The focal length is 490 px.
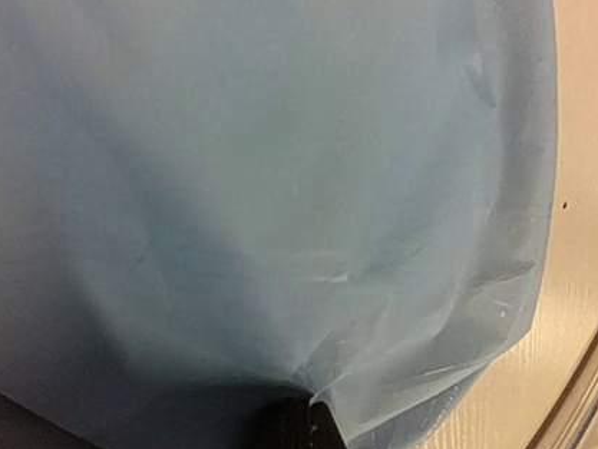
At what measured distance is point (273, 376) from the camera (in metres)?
0.099

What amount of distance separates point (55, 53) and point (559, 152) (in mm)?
183

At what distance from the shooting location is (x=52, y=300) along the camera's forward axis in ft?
0.214

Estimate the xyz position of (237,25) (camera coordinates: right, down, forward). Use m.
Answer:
(-0.010, -0.033, 0.077)

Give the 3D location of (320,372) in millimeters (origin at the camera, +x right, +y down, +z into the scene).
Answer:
(5, 34, 108)

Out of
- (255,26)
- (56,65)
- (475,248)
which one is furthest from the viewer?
(475,248)

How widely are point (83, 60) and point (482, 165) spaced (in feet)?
0.370

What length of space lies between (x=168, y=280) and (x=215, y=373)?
2.2 centimetres

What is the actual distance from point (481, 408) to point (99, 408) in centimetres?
15.7

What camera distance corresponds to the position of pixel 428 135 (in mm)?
118

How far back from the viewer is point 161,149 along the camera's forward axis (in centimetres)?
7.3

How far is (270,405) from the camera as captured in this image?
0.092 metres

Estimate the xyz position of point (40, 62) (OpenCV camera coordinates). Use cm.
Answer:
(-3.6, -2.1, 5.8)

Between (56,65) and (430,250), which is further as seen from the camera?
(430,250)

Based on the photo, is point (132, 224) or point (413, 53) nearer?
point (132, 224)

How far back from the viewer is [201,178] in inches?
3.11

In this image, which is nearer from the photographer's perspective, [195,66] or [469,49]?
[195,66]

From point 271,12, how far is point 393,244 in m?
0.062

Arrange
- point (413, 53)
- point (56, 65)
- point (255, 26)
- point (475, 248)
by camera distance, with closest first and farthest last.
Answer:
point (56, 65)
point (255, 26)
point (413, 53)
point (475, 248)

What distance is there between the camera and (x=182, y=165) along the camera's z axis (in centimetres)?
7.6

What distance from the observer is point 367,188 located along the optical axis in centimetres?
10.8

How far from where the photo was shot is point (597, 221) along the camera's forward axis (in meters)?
0.238
